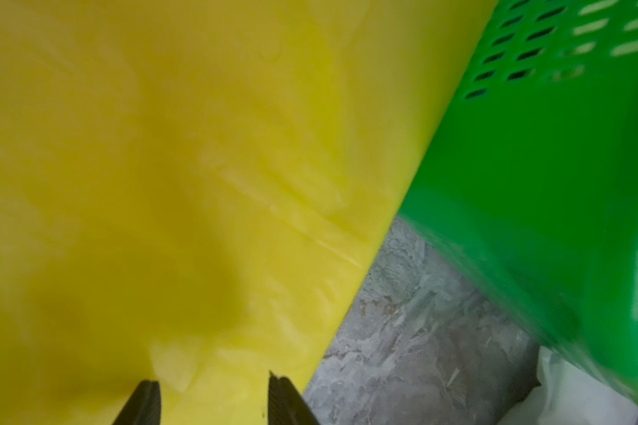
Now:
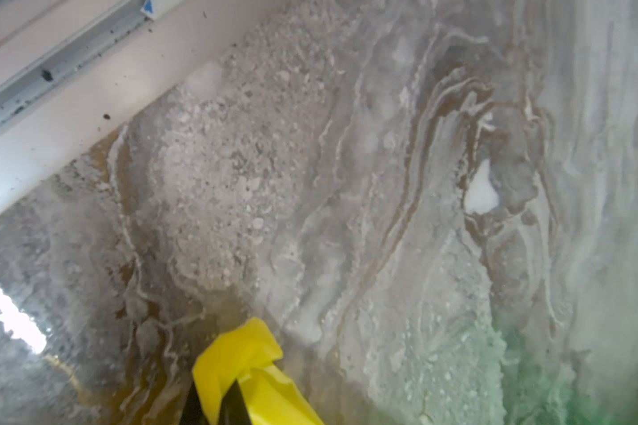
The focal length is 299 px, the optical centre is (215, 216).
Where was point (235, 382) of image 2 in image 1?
moved
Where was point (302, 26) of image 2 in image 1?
out of view
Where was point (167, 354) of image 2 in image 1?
moved
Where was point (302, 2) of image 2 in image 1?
out of view
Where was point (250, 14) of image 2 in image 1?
out of view
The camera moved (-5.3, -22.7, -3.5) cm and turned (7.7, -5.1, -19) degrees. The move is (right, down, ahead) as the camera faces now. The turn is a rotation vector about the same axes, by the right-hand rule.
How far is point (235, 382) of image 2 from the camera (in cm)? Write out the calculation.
Same point in image 1: it moved, so can't triangulate
Depth by eye ≈ 8.8 cm
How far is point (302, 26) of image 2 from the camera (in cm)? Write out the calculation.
Same point in image 1: out of view, so can't triangulate
Depth by eye ≈ 9.4 cm
